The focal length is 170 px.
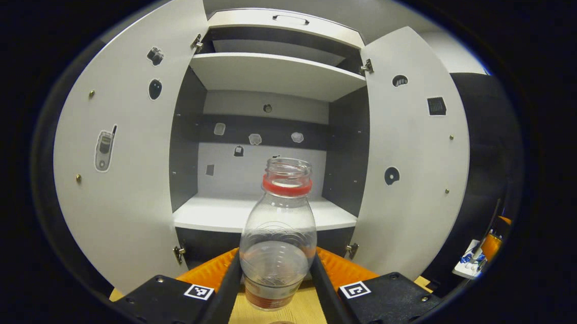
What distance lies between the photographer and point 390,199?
0.284m

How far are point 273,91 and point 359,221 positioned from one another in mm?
552

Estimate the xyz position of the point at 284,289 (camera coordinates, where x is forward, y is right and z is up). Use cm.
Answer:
(9.4, 0.0, -11.8)

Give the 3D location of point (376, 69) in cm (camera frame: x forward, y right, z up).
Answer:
(31.7, 23.7, 28.0)

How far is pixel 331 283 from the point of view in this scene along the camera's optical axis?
7.3 centimetres

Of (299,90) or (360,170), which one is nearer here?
(360,170)

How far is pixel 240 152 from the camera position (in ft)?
1.820

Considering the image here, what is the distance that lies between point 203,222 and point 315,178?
46.1 cm

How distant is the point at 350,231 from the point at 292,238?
38.0cm

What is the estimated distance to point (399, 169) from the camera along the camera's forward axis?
275mm

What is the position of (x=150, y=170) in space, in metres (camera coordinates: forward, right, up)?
(0.193, -0.221, -0.011)

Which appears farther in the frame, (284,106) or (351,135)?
(284,106)

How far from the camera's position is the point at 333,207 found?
0.498 metres

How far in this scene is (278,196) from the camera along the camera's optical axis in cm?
9.8

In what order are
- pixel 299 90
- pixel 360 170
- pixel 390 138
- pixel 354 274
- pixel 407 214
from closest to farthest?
1. pixel 354 274
2. pixel 407 214
3. pixel 390 138
4. pixel 360 170
5. pixel 299 90

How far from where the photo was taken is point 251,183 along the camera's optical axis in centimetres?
57.4

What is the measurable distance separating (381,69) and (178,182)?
0.615m

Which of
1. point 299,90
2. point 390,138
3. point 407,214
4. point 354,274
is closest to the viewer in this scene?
point 354,274

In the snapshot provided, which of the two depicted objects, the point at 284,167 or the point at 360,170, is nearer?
the point at 284,167

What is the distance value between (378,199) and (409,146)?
5.96 inches

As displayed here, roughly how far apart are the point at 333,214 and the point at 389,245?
19.8 cm

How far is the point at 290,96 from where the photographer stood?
1.949 ft

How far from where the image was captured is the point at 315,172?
638 mm
